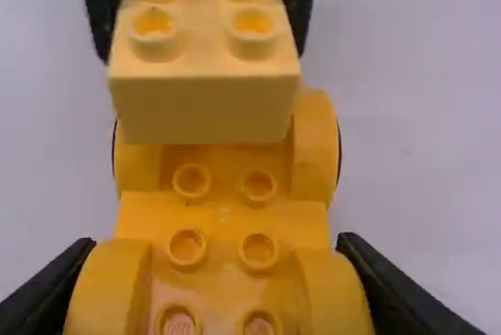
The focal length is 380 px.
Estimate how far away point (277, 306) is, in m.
0.077
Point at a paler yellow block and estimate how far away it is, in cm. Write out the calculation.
Location: (203, 65)
Edge pixels: (110, 51), (296, 51)
Apparent size = 296 - 110 = 186 px
Physical size ≈ 3.1 cm
Depth = focal length × physical size / apparent size = 380 × 3.1 / 186 = 6.3 cm
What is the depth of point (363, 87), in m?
0.146
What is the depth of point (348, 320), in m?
0.065
